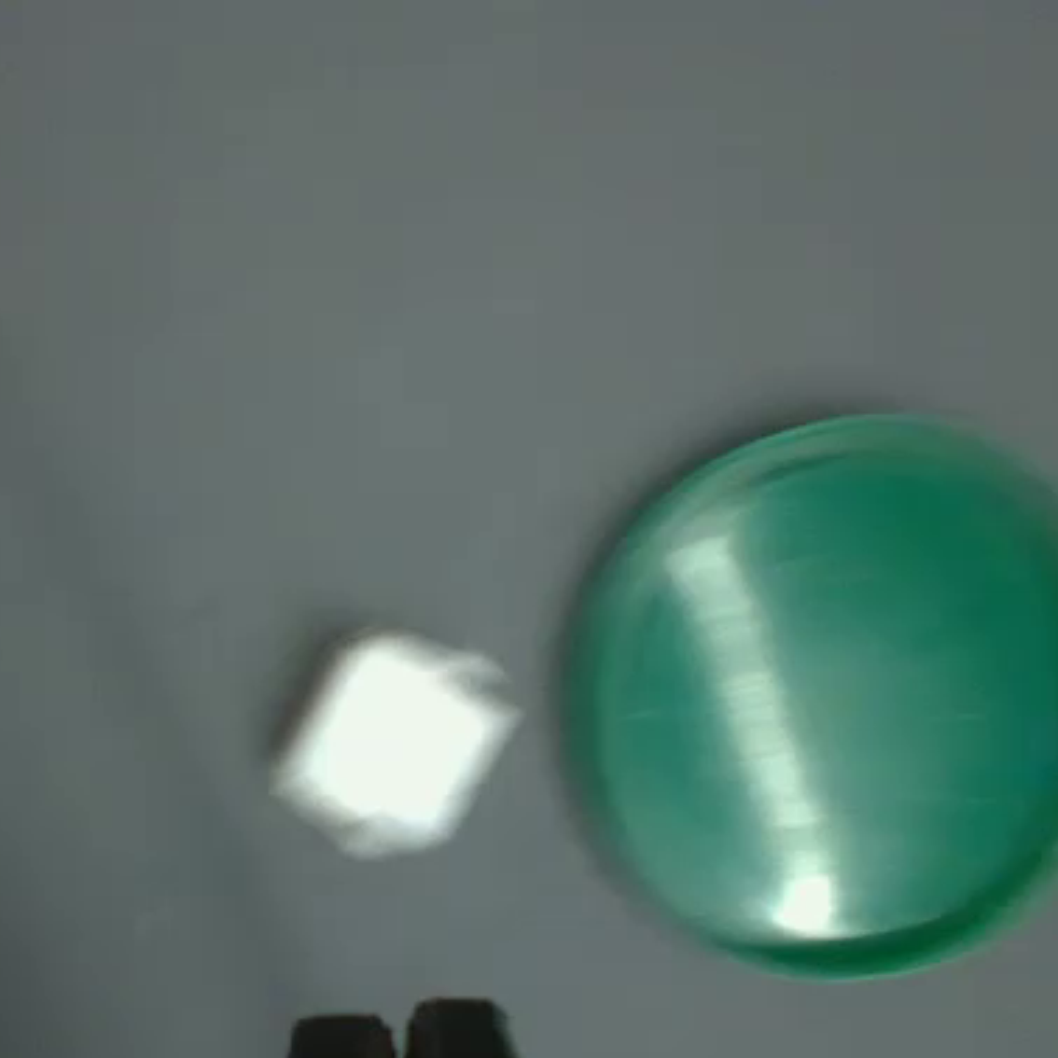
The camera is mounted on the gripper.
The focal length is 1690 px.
Operator: Give your best guess for how wide the white terminal @ 393,740 is. I need it in inches.
Robot: 1.1 inches
Operator: From this vantage point, how far off is the white terminal @ 393,740? I need it in inches.
Robot: 9.4 inches
Operator: Checking: how far is the green lid @ 846,689 from my camera right now? I need it in inches.
Robot: 10.1 inches
